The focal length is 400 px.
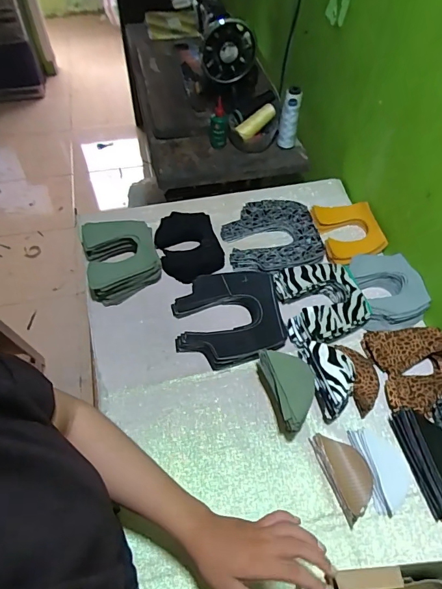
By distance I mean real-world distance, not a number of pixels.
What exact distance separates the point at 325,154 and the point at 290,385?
743mm

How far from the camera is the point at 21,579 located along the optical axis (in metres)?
0.21

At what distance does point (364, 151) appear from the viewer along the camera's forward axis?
0.95m

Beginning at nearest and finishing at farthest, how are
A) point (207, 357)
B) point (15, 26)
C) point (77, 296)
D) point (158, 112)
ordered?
point (207, 357) → point (158, 112) → point (77, 296) → point (15, 26)

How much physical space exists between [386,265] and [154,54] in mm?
990

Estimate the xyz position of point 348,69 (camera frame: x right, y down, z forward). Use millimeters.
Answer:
(306, -541, 1017)

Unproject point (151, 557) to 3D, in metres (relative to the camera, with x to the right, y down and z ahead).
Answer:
(-0.092, 0.352, 0.513)

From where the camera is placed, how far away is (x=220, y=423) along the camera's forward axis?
0.62 meters

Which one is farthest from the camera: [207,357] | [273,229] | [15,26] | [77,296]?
[15,26]

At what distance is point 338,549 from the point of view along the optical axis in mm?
526

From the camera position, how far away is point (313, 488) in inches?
22.30

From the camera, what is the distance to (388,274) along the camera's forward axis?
776 mm

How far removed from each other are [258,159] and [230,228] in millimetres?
268

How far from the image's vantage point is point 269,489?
0.56m

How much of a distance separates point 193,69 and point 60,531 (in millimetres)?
1221

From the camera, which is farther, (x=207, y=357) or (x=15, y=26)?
(x=15, y=26)

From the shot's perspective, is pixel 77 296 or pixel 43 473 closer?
pixel 43 473

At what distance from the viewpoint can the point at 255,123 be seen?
3.347 feet

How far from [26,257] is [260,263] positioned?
1304 millimetres

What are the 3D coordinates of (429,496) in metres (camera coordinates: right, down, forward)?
(0.295, 0.287, 0.557)

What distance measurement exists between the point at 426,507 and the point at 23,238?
1.75 m

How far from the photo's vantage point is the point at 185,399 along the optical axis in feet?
2.11

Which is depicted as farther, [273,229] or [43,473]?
[273,229]
